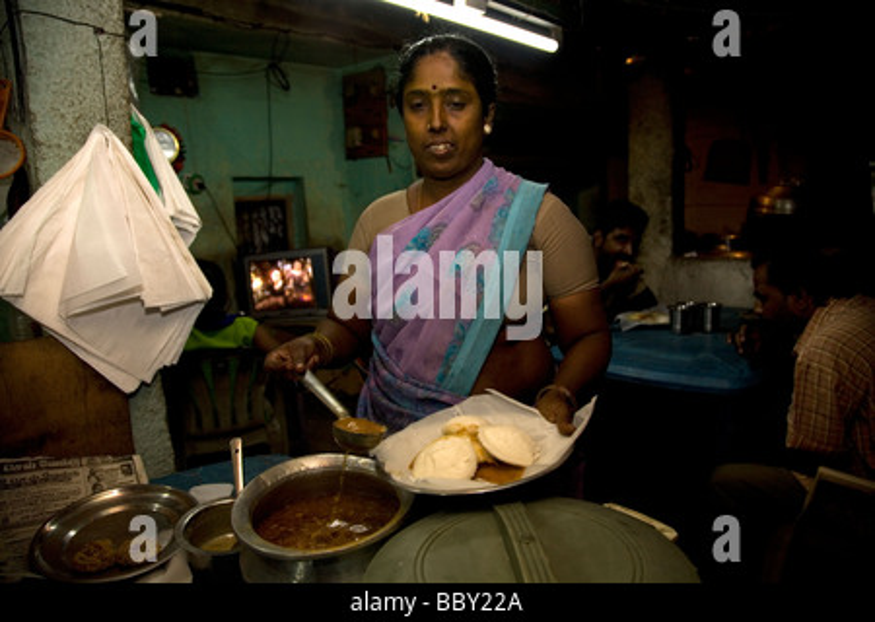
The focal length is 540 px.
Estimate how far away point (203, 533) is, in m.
1.397
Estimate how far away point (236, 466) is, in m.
1.590
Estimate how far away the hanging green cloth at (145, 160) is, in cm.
232.1
